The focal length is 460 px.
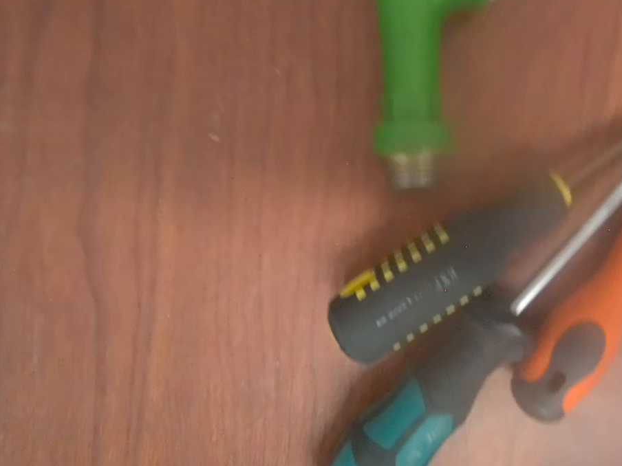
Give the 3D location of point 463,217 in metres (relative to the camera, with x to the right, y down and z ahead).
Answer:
(0.054, -0.005, 0.155)

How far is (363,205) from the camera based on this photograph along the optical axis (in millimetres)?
179

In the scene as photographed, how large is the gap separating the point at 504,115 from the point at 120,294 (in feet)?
0.54

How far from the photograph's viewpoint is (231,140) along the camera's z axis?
0.19 metres

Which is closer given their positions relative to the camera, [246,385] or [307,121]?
[307,121]

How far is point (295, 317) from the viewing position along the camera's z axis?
193 mm

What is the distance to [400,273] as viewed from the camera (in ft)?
0.51

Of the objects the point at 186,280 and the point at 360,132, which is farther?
the point at 186,280

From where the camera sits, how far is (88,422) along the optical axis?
22.2cm

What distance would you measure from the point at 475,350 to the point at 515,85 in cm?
9.2

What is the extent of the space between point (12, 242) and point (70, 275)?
0.080 ft

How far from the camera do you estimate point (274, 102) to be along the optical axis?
180mm

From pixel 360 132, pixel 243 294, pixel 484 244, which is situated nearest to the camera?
pixel 484 244

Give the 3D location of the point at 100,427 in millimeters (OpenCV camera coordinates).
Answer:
(-82, 75, 221)

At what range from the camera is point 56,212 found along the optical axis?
0.21 meters

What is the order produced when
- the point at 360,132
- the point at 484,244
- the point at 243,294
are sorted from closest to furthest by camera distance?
the point at 484,244 → the point at 360,132 → the point at 243,294

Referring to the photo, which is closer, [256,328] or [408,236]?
[408,236]

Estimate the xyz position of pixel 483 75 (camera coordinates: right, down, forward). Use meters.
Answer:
(0.063, -0.054, 0.159)

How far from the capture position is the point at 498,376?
17.8cm

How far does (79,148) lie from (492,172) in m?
0.16

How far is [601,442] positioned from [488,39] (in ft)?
0.53

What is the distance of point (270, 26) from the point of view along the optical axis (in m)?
0.18

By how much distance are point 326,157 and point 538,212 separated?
3.17 inches
